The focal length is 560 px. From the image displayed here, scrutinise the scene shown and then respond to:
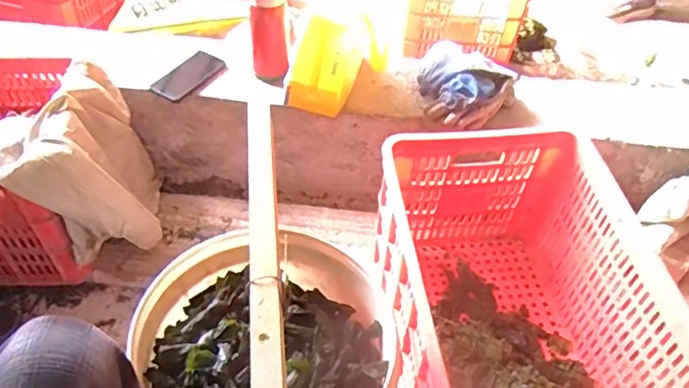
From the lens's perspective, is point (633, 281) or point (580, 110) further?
point (580, 110)

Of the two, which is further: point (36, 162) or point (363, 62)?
point (363, 62)

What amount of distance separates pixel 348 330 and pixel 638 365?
0.47 meters

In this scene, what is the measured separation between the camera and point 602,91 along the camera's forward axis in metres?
1.42

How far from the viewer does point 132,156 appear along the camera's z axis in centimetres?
111.9

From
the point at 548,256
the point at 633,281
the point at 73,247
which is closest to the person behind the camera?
the point at 633,281

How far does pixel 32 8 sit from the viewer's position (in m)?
1.29

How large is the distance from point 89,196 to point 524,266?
32.94 inches

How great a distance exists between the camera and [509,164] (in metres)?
1.03

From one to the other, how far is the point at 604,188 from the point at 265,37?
689 mm

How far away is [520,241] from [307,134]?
0.51 meters

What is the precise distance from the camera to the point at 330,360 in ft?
2.16

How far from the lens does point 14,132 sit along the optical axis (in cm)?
98.8

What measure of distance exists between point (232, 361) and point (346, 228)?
24.32 inches

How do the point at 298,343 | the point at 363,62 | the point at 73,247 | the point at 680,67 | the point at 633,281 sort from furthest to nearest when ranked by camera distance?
the point at 680,67 > the point at 363,62 > the point at 73,247 > the point at 633,281 > the point at 298,343

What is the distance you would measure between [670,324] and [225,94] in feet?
2.89

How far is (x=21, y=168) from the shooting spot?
2.809ft

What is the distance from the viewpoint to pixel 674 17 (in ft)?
6.83

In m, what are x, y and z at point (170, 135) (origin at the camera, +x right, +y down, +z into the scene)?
(-0.384, -0.126, 1.230)

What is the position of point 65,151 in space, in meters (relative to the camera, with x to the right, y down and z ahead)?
(-0.444, -0.066, 0.881)

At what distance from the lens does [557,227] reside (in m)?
1.07

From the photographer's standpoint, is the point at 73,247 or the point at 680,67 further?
the point at 680,67

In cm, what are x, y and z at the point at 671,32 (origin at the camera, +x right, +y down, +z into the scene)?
(111.6, -54.5, 198.4)
